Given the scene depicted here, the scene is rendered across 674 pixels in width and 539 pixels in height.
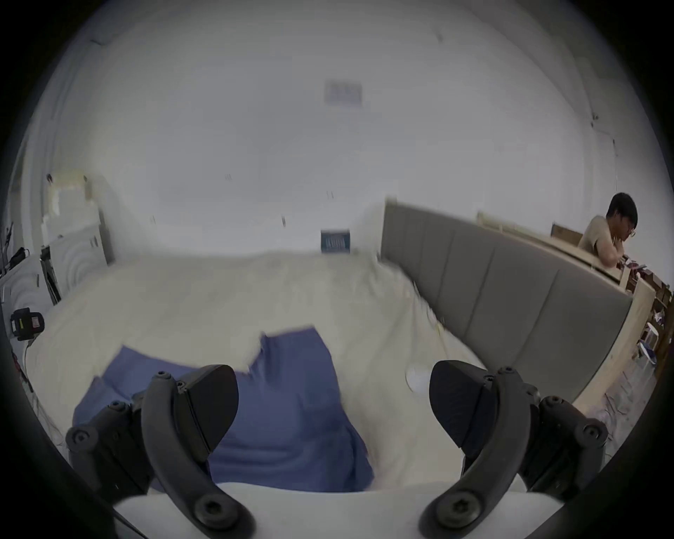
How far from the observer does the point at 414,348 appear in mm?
475

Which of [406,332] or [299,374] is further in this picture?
[406,332]

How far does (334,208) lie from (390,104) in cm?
80.3

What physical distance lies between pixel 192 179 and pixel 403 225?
125.1 cm

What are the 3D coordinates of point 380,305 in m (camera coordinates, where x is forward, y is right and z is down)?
(0.704, 0.155, 0.127)

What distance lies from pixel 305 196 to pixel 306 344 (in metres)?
0.87

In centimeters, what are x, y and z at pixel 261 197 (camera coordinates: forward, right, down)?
(105.9, -43.8, -42.0)

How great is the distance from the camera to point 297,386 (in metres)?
0.37

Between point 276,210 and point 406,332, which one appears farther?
point 276,210

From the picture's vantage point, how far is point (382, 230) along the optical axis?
1.11 metres

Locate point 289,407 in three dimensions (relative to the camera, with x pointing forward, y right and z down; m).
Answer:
(0.326, -0.094, 0.270)

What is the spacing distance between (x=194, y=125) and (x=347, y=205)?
44.98 inches

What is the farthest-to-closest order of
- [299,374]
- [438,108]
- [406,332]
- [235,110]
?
[438,108], [235,110], [406,332], [299,374]

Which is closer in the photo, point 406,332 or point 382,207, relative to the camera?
point 406,332

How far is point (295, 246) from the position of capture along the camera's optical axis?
118.1 cm

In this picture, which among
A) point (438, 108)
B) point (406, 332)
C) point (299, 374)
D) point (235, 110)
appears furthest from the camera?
point (438, 108)

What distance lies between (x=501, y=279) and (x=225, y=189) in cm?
131.4

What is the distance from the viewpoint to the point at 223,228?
1.08 meters

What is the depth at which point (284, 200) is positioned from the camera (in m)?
1.09

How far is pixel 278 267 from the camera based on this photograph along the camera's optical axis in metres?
1.08

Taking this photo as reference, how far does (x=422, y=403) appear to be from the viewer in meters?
0.33

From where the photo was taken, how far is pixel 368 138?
3.356ft

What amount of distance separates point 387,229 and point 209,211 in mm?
1064
